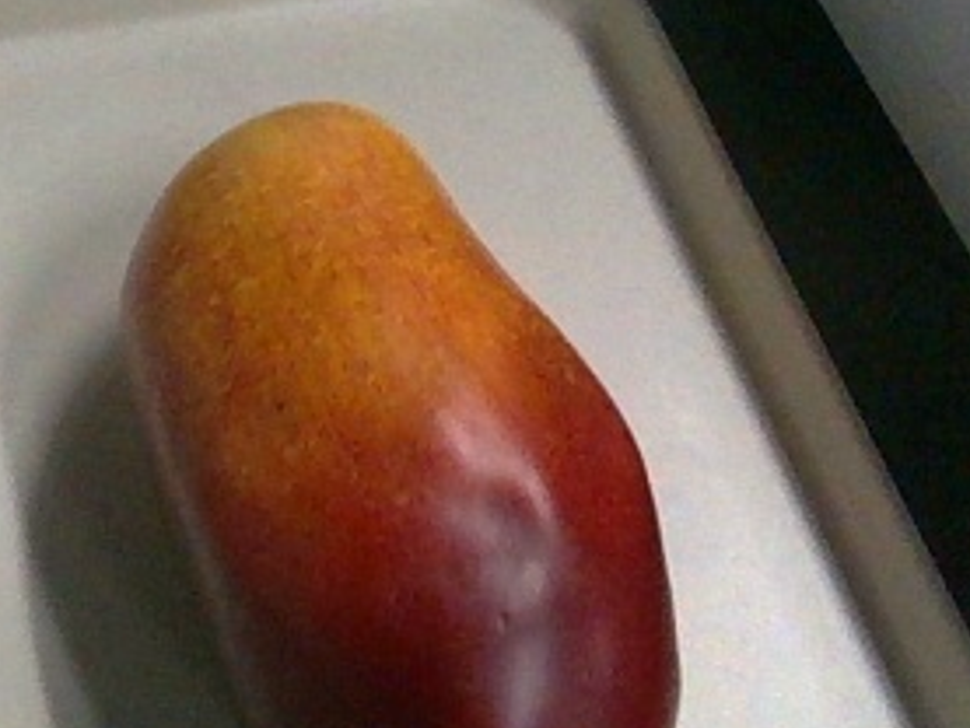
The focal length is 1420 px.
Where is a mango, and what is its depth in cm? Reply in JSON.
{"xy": [397, 498], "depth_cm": 16.0}
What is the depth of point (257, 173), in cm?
19.1
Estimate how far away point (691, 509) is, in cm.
22.4
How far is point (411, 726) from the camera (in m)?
0.154
